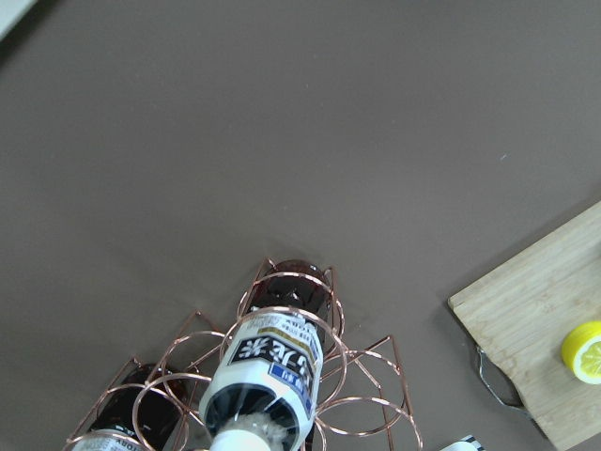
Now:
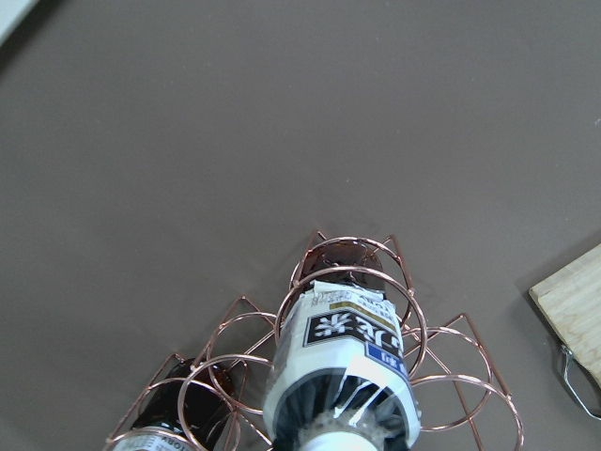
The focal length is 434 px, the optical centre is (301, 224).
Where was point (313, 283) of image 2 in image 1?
[252, 309]
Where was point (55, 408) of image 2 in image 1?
[20, 411]
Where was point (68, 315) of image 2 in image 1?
[30, 326]
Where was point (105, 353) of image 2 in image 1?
[67, 361]
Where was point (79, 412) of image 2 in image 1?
[43, 414]
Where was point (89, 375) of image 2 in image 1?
[52, 380]
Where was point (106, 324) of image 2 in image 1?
[67, 334]
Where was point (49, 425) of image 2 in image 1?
[14, 426]
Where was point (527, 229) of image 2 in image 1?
[445, 248]
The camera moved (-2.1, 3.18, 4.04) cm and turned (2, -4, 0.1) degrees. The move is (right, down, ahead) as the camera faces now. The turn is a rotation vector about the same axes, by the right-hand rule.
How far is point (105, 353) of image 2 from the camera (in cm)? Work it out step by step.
Match in image 1: (67, 361)
Lens distortion: small
With the camera's turn undone = (67, 361) rotated by (-2, 4, -0.1) degrees = (103, 373)
Parallax in y = 373 - 353 = 20 px
Pixels from centre = 373 - 224 = 149 px
Depth = (focal length × move down - pixels from centre × move ahead) / parallax = (434 × 3.18 - 149 × 4.04) / 20 = (1380.12 - 601.96) / 20 = 778.16 / 20 = 38.9 cm
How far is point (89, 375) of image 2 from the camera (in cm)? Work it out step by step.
Match in image 1: (52, 380)
Lens distortion: small
With the camera's turn undone = (52, 380) rotated by (-2, 4, -0.1) degrees = (88, 392)
Parallax in y = 392 - 375 = 17 px
Pixels from centre = 392 - 224 = 168 px
Depth = (focal length × move down - pixels from centre × move ahead) / parallax = (434 × 3.18 - 168 × 4.04) / 17 = (1380.12 - 678.72) / 17 = 701.4 / 17 = 41.3 cm
